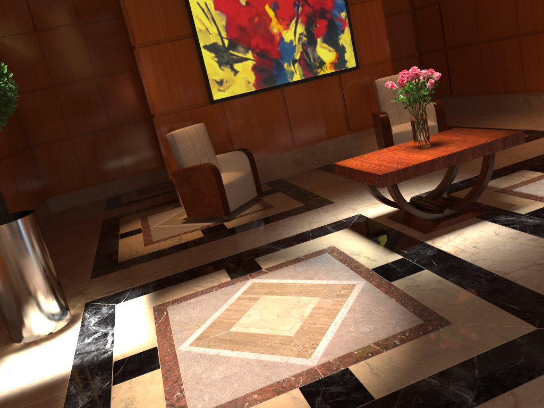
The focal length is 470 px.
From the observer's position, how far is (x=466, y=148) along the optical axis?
10.4 ft

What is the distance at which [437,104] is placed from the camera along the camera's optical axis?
17.8ft

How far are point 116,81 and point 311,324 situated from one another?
19.8 feet

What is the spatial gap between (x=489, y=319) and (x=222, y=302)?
1545 mm

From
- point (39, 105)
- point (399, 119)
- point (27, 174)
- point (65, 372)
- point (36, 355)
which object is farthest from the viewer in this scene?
point (39, 105)

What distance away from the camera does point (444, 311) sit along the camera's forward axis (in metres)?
2.32

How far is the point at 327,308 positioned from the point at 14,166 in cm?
496

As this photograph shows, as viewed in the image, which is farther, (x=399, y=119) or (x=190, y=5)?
(x=399, y=119)

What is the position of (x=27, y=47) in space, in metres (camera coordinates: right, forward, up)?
(-3.60, 6.93, 2.03)

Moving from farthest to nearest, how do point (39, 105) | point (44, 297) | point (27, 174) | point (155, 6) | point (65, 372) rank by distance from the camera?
1. point (39, 105)
2. point (27, 174)
3. point (155, 6)
4. point (44, 297)
5. point (65, 372)

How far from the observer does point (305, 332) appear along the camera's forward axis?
7.94 ft

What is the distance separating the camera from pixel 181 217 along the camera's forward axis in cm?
530

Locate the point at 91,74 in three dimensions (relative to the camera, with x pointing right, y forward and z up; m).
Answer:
(-2.78, 7.24, 1.70)

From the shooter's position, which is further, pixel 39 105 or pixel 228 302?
pixel 39 105

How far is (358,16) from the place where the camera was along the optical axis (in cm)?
606

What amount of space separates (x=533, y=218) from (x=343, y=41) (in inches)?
142

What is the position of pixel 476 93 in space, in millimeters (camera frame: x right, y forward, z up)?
(3359, 7740, 1503)

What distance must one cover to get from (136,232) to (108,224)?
861 mm

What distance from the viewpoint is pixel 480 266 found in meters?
2.67

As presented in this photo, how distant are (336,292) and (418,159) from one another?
111 centimetres

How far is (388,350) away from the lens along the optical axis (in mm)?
2122

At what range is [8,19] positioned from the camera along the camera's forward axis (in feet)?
22.3

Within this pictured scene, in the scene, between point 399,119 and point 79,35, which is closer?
point 399,119
